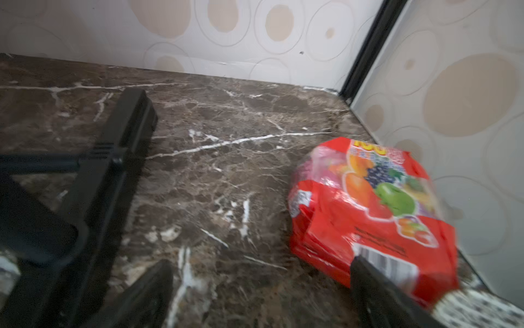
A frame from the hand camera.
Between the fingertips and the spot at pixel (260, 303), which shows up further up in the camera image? the fingertips
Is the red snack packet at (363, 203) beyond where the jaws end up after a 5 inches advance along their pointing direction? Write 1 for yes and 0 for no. 0
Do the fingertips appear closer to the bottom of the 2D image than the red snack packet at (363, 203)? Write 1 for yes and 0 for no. 1
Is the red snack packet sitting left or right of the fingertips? right
